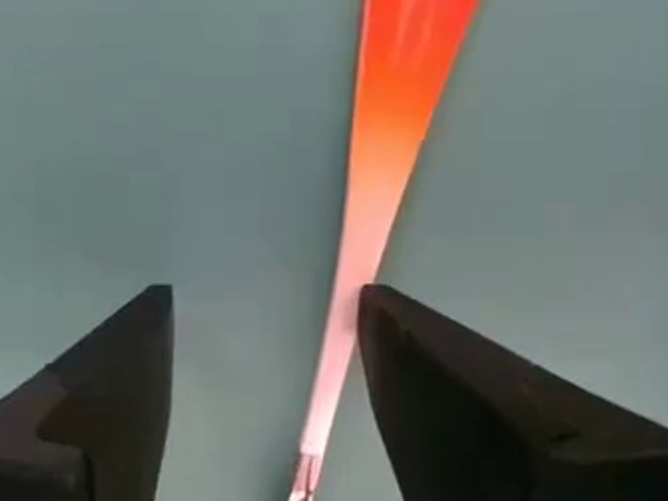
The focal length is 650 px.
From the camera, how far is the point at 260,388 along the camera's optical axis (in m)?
0.124

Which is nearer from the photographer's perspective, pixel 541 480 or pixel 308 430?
pixel 541 480

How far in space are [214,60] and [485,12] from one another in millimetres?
40

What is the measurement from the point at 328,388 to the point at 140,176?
0.053 meters

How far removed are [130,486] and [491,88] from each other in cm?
7.5

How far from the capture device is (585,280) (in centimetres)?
12.1

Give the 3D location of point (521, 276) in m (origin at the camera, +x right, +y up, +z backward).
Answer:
(0.031, -0.004, -0.119)

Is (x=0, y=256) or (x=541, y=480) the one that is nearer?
(x=541, y=480)

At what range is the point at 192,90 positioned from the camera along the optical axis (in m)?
0.097

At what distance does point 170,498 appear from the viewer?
0.133 m

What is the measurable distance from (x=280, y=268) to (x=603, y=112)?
0.057 metres

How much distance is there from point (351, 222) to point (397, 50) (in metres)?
0.029

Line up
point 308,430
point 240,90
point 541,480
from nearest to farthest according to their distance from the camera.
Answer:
point 541,480, point 240,90, point 308,430

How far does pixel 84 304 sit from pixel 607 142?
0.091m

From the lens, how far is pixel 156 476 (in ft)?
0.294

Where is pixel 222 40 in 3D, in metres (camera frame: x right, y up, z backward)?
(-0.017, 0.031, -0.094)

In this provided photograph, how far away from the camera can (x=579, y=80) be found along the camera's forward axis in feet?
0.341

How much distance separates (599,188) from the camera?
11.3cm

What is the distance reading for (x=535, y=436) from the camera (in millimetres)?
68

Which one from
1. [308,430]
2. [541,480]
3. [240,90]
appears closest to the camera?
[541,480]

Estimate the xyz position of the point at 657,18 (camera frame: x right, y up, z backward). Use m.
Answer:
(0.047, 0.034, -0.101)

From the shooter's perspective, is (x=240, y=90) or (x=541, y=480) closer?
(x=541, y=480)

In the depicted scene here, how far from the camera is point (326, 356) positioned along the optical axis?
0.400 ft
